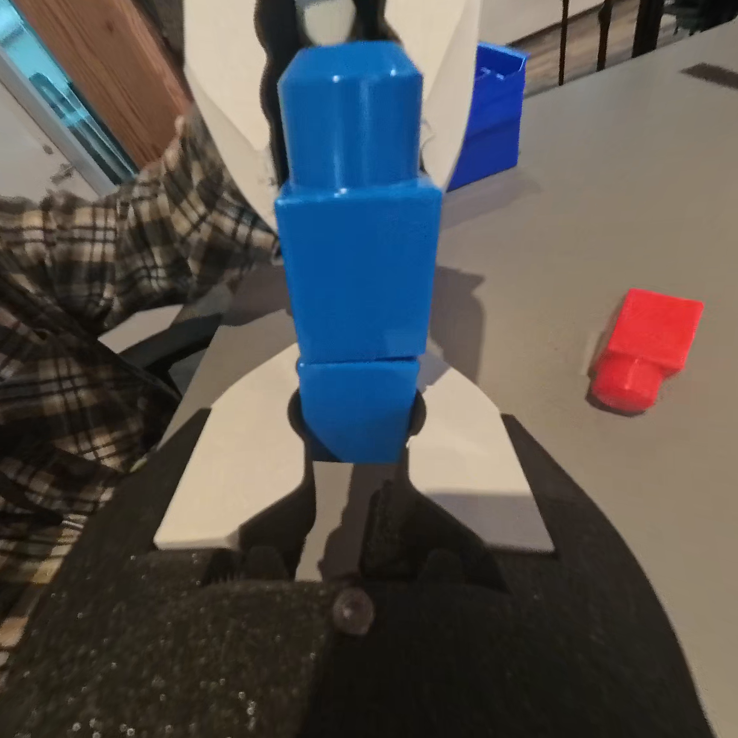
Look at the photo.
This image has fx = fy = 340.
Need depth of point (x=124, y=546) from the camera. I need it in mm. 58
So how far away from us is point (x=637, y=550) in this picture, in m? 0.154
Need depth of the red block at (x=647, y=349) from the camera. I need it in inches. 7.1
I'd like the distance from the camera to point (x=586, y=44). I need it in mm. 3150
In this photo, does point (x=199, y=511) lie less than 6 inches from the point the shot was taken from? yes
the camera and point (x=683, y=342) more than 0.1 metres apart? yes
